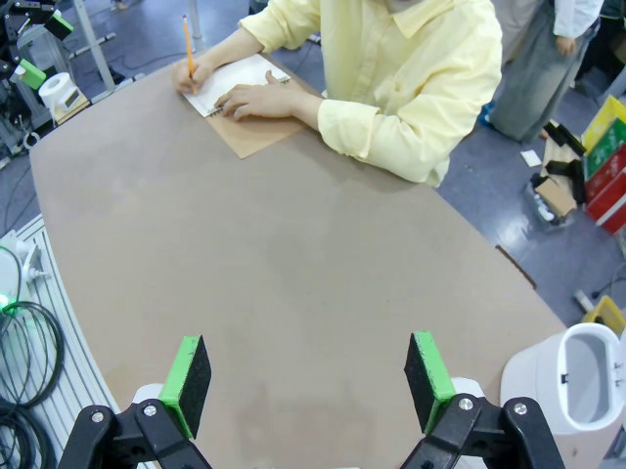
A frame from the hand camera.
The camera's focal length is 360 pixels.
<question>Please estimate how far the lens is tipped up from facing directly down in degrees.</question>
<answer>30°</answer>
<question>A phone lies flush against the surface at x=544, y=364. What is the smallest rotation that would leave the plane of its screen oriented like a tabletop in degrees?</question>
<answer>89°</answer>
